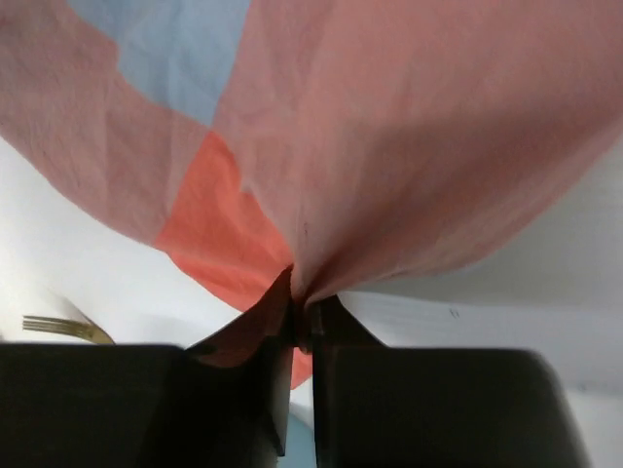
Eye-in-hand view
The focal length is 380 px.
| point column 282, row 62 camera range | 118 mm |
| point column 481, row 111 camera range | 103 mm |
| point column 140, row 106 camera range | 147 mm |
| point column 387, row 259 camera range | 126 mm |
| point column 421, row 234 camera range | 120 mm |
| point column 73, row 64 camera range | 150 mm |
